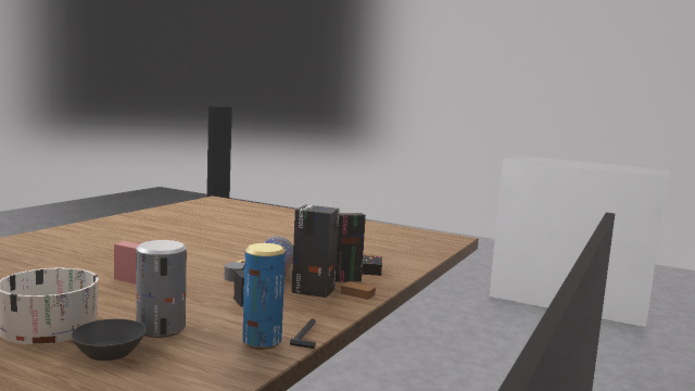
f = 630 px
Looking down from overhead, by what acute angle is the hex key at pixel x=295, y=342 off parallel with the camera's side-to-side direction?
~75 degrees.

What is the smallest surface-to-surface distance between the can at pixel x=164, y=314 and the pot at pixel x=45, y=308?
~55 millimeters.

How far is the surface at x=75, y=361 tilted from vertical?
~90 degrees.

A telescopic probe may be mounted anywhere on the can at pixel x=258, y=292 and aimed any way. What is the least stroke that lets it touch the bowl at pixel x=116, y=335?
~124 millimeters.

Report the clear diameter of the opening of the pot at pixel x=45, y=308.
~121 millimeters.

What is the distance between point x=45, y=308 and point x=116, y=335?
~95 millimeters.

